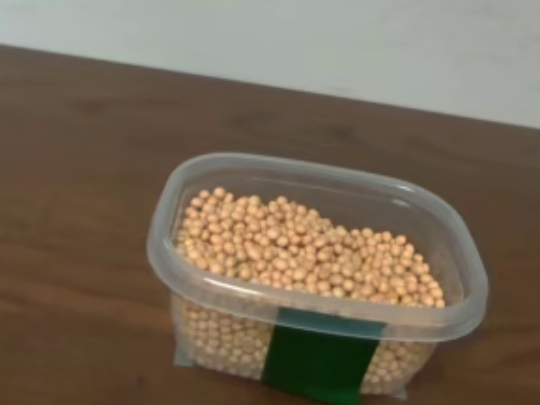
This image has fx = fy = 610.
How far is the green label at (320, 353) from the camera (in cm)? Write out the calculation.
Real span ~ 4.5 cm
Edge pixels: (272, 341), (366, 366)
Span in pixels = sqrt((366 - 272)**2 + (366 - 341)**2) = 97 px
Distance = focal length * real span / span in pixels = 610 * 4.5 / 97 = 28.3 cm
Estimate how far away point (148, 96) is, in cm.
56.3
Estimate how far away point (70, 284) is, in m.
0.341
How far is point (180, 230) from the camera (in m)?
0.302
